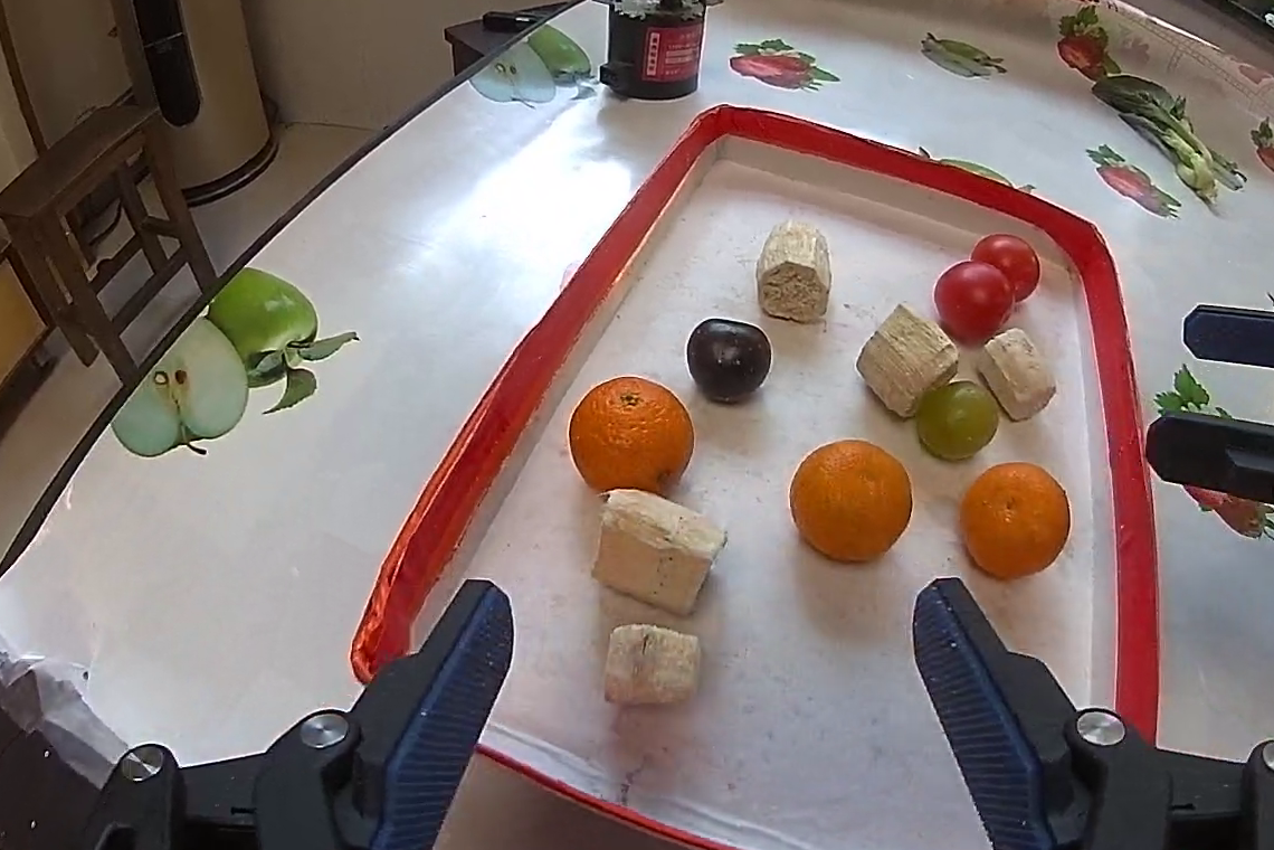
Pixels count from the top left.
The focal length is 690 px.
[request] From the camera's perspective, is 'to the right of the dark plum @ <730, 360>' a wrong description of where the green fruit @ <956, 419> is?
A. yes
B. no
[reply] B
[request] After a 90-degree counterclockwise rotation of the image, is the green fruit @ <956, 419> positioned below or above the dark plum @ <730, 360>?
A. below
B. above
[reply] B
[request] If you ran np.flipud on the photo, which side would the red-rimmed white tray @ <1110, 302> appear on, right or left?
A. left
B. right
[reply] B
